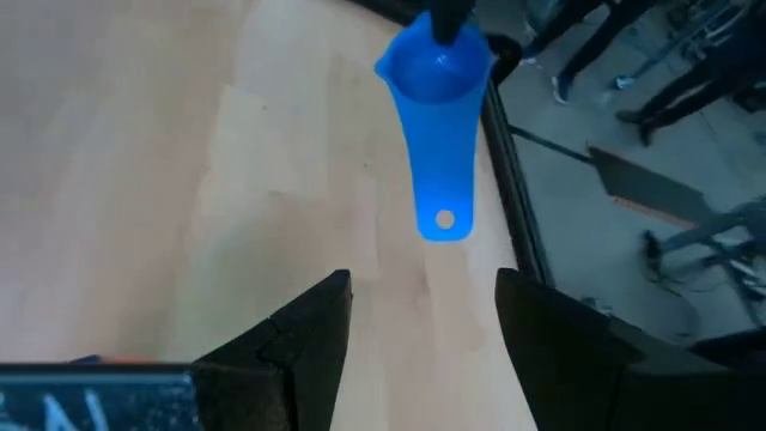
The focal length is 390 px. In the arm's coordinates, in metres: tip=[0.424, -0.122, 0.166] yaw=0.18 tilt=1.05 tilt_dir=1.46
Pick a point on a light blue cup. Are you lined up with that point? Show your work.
Light blue cup: at (435, 76)
Where the gripper would land if lowered vertically: (274, 395)
Offset right in the image ≈ 0.030 m
Offset up in the image ≈ 0.145 m
Image right, in the arm's axes = (cos(yaw), sin(yaw)) = (cos(0.18), sin(0.18)) = (0.984, 0.179)
Image up, in the arm's axes = (-sin(yaw), cos(yaw)) = (-0.179, 0.984)
Move = offset right * image right + offset up * image up = 0.030 * (0.984, 0.179) + 0.145 * (-0.179, 0.984) = (0.004, 0.148) m
Goal = tip + move = (0.424, -0.122) + (0.004, 0.148) = (0.428, 0.026) m
Length of the move = sqrt(0.004^2 + 0.148^2) = 0.148 m
Lined up (within 0.02 m)? 0.148 >= 0.02, so no
